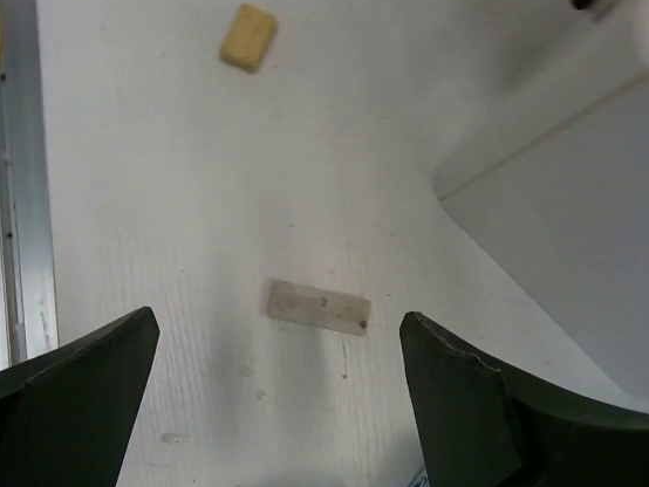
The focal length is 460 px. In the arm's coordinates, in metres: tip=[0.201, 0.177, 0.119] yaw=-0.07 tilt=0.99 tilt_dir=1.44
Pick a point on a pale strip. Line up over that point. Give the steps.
Pale strip: pixel (318, 307)
Going straight down, the gripper lands at: (266, 320)
Offset right in the picture ~ 0.029 m
Offset up in the picture ~ 0.007 m
Picture right, in the arm's axes = (cos(yaw), sin(yaw)) = (cos(-0.07), sin(-0.07)) = (0.998, -0.070)
Picture up, in the arm's axes = (-sin(yaw), cos(yaw)) = (0.070, 0.998)
Move = offset right * picture right + offset up * picture up = 0.029 * (0.998, -0.070) + 0.007 * (0.070, 0.998) = (0.029, 0.005) m
New position = tip + move = (0.201, 0.177) + (0.029, 0.005) = (0.230, 0.182) m
Distance to move = sqrt(0.029**2 + 0.005**2) = 0.029 m
Lined up already (within 0.02 m)? 0.029 >= 0.02, so no
